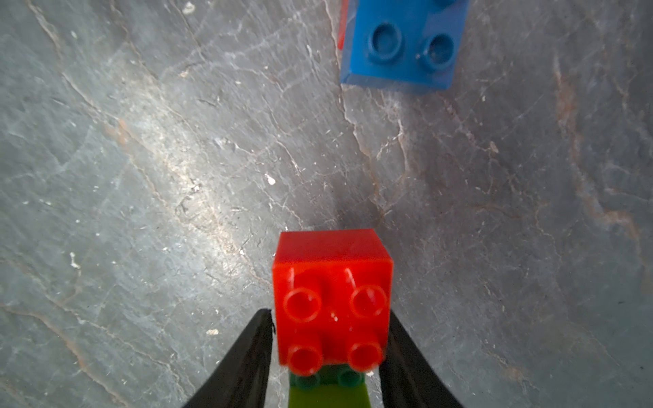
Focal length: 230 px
Checking: how far is the surface at (436, 151) from my camera right now? In cm, please. A rough figure will do.
around 11 cm

I need to know which of the surface at (455, 363) and the surface at (164, 343) is farther from the camera.
the surface at (455, 363)

Report the depth value at the surface at (254, 286). In cm, please. A rough figure will do.
around 12 cm

